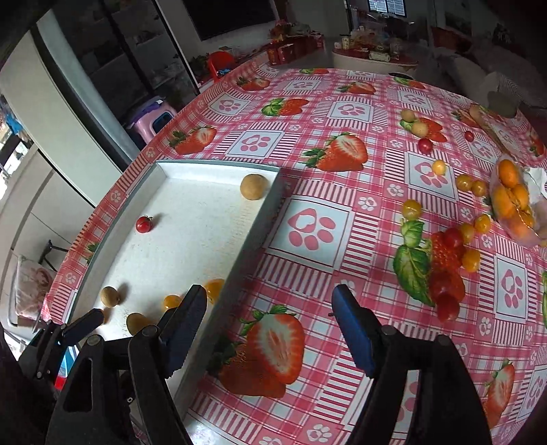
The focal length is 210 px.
does point (337, 187) exceed 50 cm in distance from the camera
Return a boolean.
=> false
does point (311, 165) exceed 20 cm in distance from the camera
Return a boolean.
=> true
does the strawberry-pattern tablecloth at (342, 113) exceed 50 cm in distance from the camera
Return a boolean.
=> false
does point (264, 180) exceed 37 cm in distance from the camera
Return a boolean.
=> false
does point (427, 146) exceed 10 cm in distance from the camera
Return a boolean.
=> true
does point (270, 191) exceed 10 cm in distance from the camera
Return a boolean.
=> true
Which is closest to the camera between point (145, 214) and point (398, 82)?
=> point (145, 214)
What is the true 3D distance from the strawberry-pattern tablecloth at (342, 113) to point (270, 191)?
=> 22.5 cm
